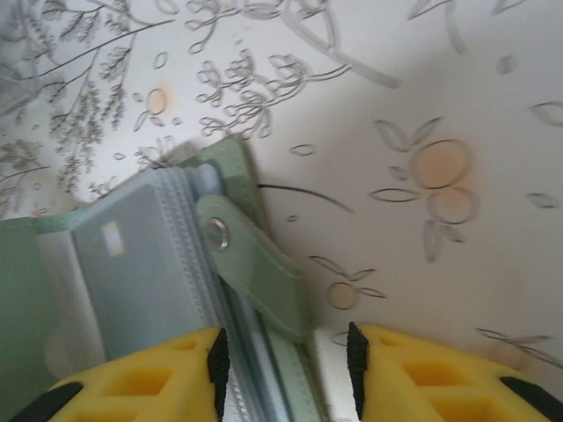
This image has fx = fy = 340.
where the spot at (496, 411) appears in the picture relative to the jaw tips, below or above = below
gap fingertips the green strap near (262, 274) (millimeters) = 20
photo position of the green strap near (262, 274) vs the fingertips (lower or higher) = higher
